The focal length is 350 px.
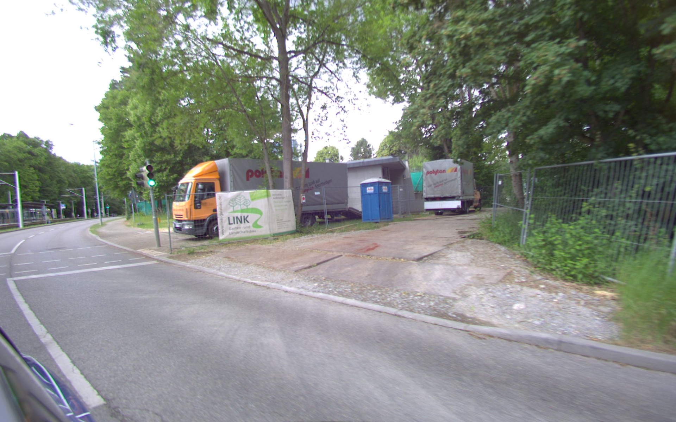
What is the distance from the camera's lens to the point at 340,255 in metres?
8.99

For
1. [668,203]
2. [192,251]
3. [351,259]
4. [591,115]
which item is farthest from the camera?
[192,251]

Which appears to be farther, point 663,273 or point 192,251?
point 192,251

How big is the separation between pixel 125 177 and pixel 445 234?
110 feet

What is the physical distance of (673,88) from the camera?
5.71 meters

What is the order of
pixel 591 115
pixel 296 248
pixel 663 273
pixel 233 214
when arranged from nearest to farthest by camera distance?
1. pixel 663 273
2. pixel 591 115
3. pixel 296 248
4. pixel 233 214

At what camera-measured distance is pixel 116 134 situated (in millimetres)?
34179

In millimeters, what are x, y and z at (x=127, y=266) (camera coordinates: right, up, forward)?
(-5753, -1533, 9828)

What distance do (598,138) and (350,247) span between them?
564 cm

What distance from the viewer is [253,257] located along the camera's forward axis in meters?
9.45

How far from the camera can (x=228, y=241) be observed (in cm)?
1259

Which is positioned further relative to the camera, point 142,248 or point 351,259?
point 142,248

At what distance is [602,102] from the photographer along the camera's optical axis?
549 cm

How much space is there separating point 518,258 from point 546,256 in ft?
1.70

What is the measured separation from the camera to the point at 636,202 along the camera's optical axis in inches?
219

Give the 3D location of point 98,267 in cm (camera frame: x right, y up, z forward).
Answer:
(-648, -154, 971)

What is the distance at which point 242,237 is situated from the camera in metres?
12.8

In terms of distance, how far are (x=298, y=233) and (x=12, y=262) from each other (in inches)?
370

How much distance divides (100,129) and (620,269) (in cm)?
4446

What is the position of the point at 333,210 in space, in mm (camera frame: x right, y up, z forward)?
(50, -47, 19543)

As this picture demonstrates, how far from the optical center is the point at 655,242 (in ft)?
16.7

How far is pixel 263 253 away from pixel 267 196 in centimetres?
363

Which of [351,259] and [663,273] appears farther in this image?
[351,259]
